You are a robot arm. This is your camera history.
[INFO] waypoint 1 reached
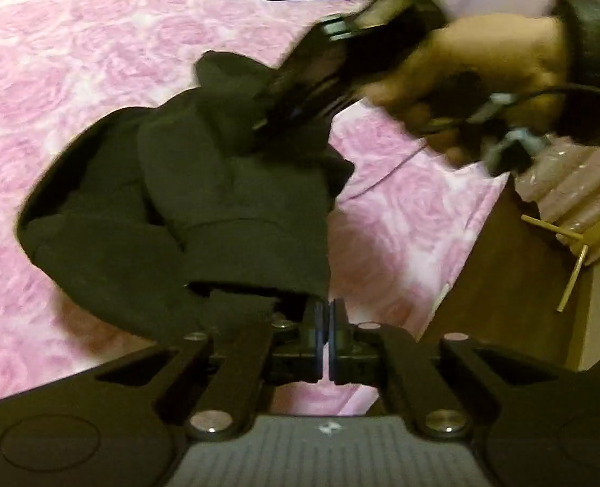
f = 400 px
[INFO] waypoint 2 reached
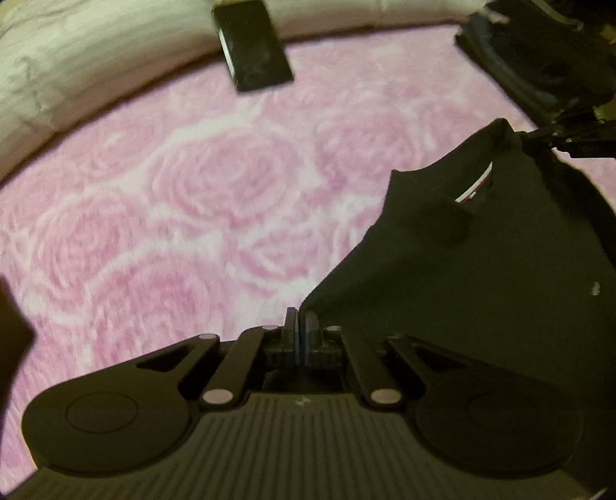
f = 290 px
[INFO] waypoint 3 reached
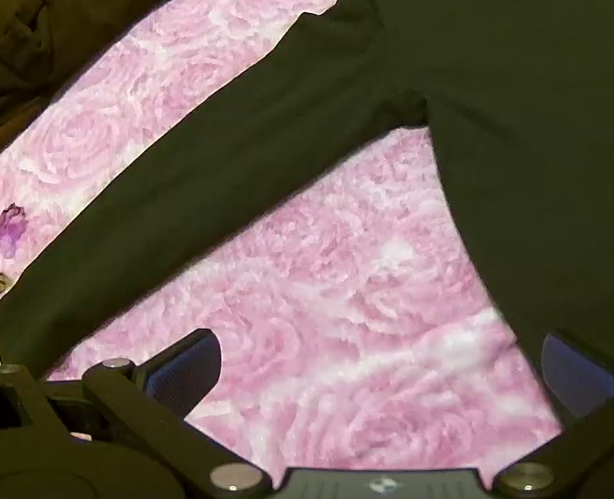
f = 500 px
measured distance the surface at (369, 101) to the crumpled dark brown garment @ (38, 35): 36.7 cm
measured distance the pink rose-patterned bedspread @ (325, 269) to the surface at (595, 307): 20.8 cm
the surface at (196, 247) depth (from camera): 39.8 cm
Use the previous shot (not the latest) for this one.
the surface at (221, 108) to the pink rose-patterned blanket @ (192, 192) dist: 11.7 cm
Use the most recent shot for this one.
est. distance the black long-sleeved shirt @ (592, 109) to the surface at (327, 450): 37.5 cm
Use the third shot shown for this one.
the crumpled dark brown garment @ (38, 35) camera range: 45.0 cm
